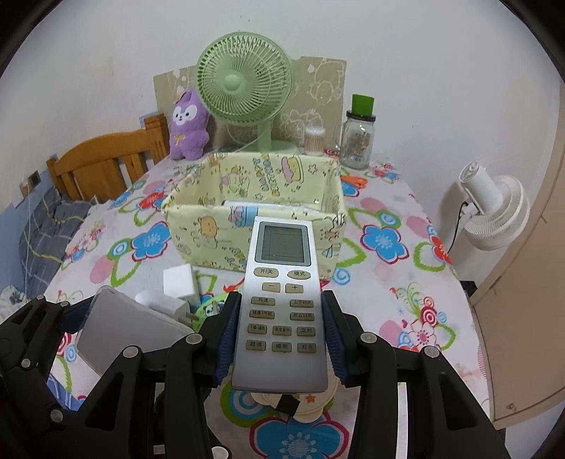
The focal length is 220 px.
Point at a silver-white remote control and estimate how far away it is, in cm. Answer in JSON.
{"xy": [281, 343], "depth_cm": 9.5}
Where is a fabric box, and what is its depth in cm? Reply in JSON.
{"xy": [210, 233], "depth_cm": 22.1}
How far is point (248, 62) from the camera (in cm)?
29.2
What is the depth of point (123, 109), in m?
0.534
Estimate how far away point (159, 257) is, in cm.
28.9
